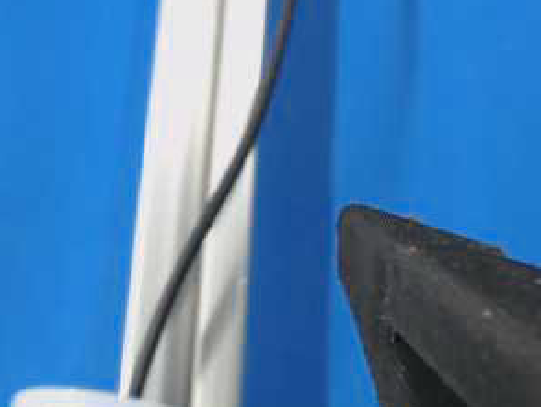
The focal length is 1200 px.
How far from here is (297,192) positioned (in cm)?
34.2

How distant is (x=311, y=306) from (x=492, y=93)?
0.09 metres

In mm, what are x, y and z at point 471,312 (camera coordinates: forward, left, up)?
(114, -19, -10)

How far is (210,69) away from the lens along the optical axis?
33.2cm

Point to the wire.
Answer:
(245, 150)

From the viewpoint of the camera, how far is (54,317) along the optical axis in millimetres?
326

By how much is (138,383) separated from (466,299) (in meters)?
0.18

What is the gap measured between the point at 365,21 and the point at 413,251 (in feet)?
0.80

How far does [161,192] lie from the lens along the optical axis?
1.039 ft

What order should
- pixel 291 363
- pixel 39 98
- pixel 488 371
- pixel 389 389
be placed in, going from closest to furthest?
pixel 488 371 < pixel 389 389 < pixel 291 363 < pixel 39 98

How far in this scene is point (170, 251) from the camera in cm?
31.0

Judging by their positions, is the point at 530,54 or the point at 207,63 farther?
the point at 530,54

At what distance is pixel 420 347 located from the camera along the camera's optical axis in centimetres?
12.8

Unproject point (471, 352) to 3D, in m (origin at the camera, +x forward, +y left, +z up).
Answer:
(0.114, -0.019, -0.014)

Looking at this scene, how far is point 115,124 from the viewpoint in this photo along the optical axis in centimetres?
34.9

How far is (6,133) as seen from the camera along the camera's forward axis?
347 millimetres

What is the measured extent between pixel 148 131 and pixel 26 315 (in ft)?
0.20

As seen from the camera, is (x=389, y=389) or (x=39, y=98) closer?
(x=389, y=389)
